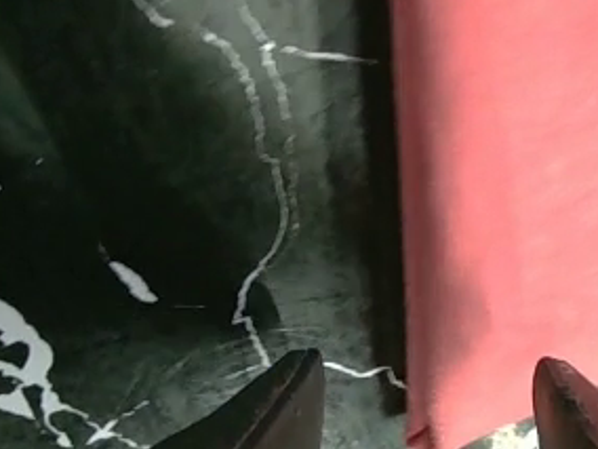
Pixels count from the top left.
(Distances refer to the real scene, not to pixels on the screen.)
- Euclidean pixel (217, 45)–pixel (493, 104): 46 mm
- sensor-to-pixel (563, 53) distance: 140 mm
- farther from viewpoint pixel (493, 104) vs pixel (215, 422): pixel (493, 104)
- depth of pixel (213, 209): 142 mm
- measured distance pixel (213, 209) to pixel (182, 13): 32 mm
